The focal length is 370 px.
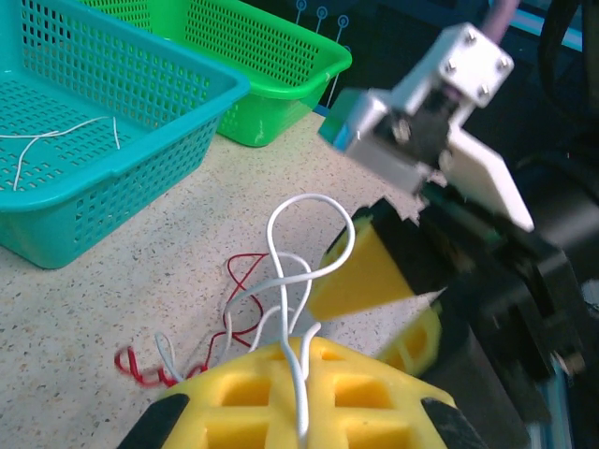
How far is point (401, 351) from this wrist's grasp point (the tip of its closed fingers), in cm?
5.1

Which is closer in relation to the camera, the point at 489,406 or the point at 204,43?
the point at 489,406

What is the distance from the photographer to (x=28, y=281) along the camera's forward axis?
0.868ft

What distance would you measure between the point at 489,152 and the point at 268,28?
549 mm

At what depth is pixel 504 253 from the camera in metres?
0.128

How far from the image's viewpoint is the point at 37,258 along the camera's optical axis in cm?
25.6

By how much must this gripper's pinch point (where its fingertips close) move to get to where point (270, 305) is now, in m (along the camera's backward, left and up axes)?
(-0.210, 0.025, -0.034)

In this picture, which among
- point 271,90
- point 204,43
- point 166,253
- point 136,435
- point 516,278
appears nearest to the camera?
point 136,435

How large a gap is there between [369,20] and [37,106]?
1.493 ft

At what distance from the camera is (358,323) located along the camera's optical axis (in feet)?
1.026

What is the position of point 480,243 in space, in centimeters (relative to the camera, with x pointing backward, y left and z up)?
(-13.3, -6.7, -0.7)

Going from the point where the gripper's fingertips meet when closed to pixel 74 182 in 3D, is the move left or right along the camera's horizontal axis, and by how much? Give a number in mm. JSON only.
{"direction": "left", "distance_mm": 128}

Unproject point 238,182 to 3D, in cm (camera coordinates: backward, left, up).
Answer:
(-41.0, 6.9, 4.6)

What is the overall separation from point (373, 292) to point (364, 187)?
27.4 cm

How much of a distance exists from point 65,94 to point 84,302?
0.304 m

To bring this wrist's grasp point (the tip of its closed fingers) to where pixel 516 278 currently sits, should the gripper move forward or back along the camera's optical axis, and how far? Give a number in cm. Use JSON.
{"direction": "forward", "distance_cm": 2.0}

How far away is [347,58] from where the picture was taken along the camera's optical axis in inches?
20.58

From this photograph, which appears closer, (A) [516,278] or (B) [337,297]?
(A) [516,278]

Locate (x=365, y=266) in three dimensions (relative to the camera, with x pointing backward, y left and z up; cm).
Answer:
(-20.4, -3.7, -2.4)

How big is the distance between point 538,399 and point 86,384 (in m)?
0.242

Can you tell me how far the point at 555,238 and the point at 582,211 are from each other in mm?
15

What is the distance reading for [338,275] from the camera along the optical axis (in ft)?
0.671

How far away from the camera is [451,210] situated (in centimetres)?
15.8

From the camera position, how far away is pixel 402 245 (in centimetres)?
20.1

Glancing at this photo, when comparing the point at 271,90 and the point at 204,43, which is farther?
the point at 204,43

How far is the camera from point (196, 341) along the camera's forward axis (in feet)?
0.867

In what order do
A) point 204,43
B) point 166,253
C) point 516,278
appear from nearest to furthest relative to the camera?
point 516,278 < point 166,253 < point 204,43
